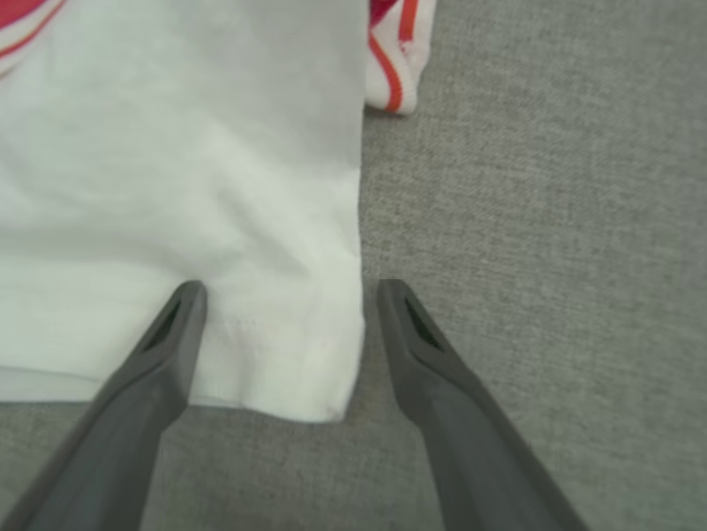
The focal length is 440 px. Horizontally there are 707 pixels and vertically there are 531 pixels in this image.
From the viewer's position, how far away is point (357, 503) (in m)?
0.09

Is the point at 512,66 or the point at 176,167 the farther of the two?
the point at 512,66

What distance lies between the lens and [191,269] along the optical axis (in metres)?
0.10

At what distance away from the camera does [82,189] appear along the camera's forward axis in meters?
0.08

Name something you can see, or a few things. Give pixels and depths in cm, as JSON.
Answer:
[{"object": "white sleeve", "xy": [108, 205], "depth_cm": 8.6}]

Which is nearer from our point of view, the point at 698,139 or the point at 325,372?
the point at 325,372

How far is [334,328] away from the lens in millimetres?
95

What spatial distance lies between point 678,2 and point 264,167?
0.12 m

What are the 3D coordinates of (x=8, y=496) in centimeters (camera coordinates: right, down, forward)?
(-7.8, 5.3, 8.6)

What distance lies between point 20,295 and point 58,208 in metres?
0.02

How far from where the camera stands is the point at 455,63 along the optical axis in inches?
4.42

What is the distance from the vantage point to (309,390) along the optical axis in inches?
3.64

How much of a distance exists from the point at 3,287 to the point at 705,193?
16.2 centimetres

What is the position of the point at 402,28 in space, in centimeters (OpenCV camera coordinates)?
(1.2, -5.6, 10.6)

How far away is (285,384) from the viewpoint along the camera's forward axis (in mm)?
92

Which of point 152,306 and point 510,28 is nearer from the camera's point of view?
point 152,306

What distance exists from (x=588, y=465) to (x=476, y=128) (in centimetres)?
7.7

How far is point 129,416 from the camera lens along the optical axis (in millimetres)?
66
